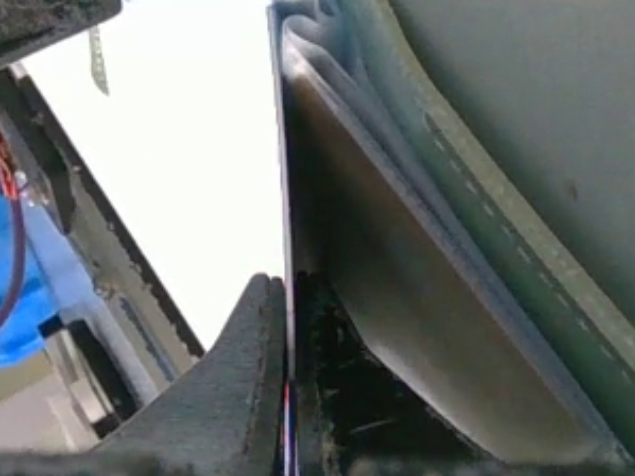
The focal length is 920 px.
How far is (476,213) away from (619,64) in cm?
2.7

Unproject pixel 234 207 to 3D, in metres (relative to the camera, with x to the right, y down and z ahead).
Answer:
(-0.018, -0.007, 0.194)

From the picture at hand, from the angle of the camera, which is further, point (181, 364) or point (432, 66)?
point (181, 364)

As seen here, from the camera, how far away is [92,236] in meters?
0.411

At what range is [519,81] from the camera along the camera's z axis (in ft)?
0.312

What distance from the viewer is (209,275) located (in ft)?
0.826

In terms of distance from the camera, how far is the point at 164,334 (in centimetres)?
37.8

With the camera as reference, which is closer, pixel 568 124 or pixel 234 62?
pixel 568 124

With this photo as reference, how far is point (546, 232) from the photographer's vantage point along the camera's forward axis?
10.0 cm

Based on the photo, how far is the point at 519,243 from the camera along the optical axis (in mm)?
100

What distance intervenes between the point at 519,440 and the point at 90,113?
0.213 meters

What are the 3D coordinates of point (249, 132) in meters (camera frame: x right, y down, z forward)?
(-0.012, -0.019, 0.162)

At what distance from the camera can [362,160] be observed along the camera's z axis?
112 millimetres

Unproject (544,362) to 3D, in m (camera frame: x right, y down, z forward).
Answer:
(0.025, 0.013, 0.101)

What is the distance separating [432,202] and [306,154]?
2.3 centimetres

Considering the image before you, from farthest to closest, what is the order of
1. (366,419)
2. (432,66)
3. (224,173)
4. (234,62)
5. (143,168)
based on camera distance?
(143,168) → (224,173) → (234,62) → (432,66) → (366,419)

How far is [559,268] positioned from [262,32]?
59 millimetres

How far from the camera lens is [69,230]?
0.440 meters

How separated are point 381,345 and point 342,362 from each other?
0.031m

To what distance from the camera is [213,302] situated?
270mm

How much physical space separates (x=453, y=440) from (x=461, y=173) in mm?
32

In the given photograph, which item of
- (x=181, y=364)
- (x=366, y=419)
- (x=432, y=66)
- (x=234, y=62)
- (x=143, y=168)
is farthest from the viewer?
(x=181, y=364)

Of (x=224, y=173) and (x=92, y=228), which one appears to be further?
(x=92, y=228)
